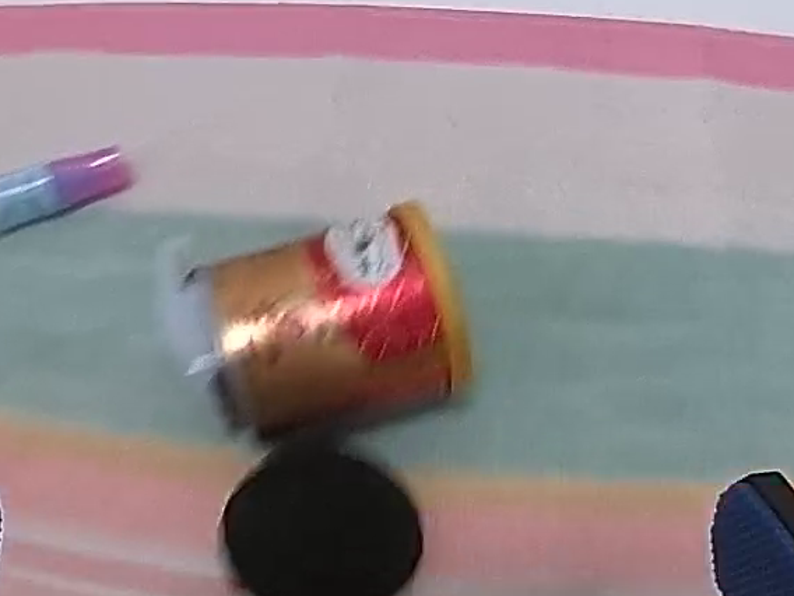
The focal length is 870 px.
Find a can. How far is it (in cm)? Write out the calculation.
Position in the image: (333, 325)
Edge pixels: (192, 373), (458, 295)
Size in the image = sqrt((458 - 192)**2 + (373 - 295)**2) = 277 px
Real size ~ 7.2 cm
Distance = focal length * real size / size in the image = 870 * 7.2 / 277 = 22.6 cm
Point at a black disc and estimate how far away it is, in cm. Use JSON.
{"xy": [322, 528], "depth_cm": 22.8}
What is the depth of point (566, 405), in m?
0.252
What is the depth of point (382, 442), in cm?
25.0
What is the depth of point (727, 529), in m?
0.102
